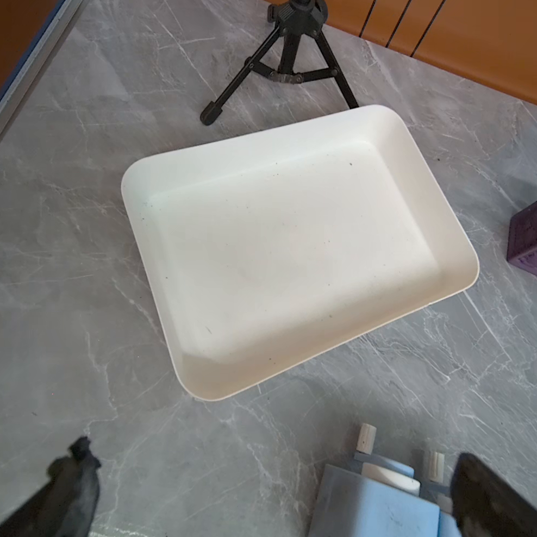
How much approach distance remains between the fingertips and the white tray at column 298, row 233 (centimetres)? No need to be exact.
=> 25
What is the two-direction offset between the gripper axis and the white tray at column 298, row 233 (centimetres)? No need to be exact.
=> right 2; down 4
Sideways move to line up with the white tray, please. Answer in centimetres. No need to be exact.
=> right 2
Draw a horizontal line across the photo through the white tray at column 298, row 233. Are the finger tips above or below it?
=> below
